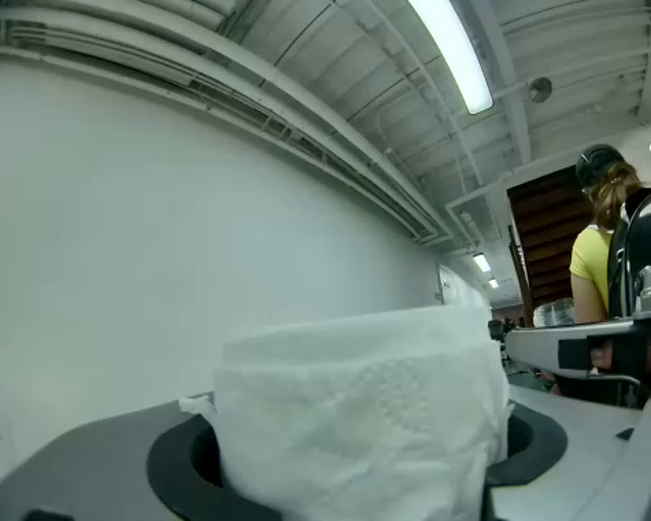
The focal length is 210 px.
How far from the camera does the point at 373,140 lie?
180.1 centimetres

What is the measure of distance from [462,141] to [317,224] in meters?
1.422

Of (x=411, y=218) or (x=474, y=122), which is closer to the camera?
(x=474, y=122)

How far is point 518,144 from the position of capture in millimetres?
1318

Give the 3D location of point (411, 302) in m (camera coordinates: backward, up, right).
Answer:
(-2.192, -0.476, 0.983)

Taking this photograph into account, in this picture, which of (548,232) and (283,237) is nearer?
(283,237)

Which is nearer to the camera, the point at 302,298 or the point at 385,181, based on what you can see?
the point at 302,298

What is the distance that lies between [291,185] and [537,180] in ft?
9.007

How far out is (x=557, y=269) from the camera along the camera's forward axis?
6.258 feet

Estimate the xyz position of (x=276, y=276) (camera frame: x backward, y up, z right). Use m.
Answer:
(-1.266, -0.093, -0.301)

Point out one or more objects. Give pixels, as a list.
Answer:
- roll (367, 401)

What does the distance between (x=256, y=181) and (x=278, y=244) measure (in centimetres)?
47.1

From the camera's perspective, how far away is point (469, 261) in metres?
3.540

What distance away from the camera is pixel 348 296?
1.591 m

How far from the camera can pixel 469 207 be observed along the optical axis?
2.410 m

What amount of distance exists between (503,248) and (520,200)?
5.043 ft

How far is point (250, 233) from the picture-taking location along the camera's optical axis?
1.249m

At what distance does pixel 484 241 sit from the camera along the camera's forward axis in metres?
2.739
